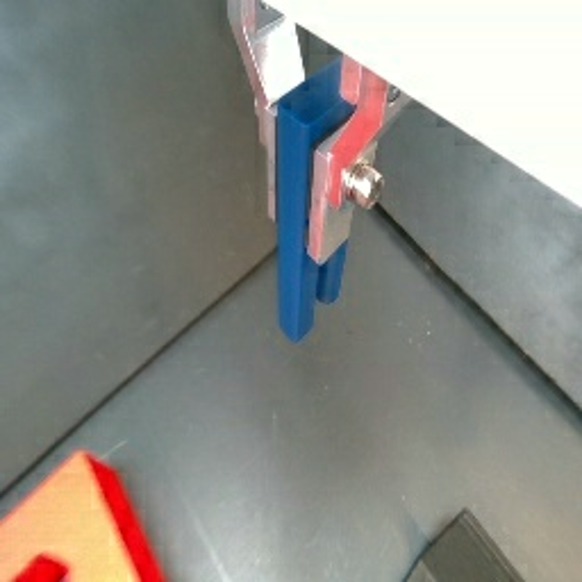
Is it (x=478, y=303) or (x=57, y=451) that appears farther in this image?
(x=478, y=303)

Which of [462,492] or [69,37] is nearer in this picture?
[69,37]

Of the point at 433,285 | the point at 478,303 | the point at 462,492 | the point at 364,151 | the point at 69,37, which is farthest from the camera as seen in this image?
the point at 433,285

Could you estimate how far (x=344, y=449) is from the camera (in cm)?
26.1

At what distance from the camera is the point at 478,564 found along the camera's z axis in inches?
8.17

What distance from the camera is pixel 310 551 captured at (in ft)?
0.772

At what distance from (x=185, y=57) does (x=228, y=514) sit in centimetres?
25.0

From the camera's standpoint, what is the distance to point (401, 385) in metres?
0.280

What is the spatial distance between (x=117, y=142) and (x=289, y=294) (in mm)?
167

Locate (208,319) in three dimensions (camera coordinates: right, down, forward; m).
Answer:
(-0.065, 0.016, 0.303)

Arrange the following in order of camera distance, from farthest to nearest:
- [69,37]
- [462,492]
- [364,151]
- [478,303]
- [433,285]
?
[433,285]
[478,303]
[462,492]
[69,37]
[364,151]

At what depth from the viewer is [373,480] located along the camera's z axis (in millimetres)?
253

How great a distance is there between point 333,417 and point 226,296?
0.119 meters

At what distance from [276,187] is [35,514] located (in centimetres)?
19.5

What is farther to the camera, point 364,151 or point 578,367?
point 578,367

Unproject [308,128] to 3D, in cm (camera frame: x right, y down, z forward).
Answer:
(0.8, -3.9, 11.3)

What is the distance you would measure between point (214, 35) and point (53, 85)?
4.55 inches

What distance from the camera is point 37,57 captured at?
22.2 centimetres

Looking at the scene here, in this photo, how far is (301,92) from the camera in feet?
0.394

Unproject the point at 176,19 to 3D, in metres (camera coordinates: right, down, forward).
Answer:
(-0.079, -0.150, 0.257)

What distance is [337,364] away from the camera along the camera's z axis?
28.7 cm

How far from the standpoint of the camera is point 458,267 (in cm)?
30.5

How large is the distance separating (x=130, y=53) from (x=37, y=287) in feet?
0.448
